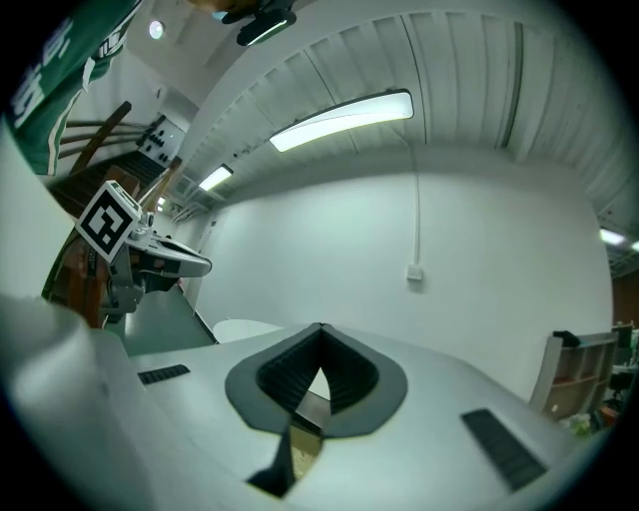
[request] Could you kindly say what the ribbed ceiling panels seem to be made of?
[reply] The ribbed ceiling panels seem to be made of metal.
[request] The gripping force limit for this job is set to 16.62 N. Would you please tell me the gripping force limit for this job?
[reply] 16.62 N
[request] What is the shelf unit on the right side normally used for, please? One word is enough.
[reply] Storage
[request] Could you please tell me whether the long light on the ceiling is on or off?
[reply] Switched on
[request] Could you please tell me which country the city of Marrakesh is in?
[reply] Marrakesh is in Morocco.
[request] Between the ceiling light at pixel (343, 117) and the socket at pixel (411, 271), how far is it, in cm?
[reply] 110 centimetres
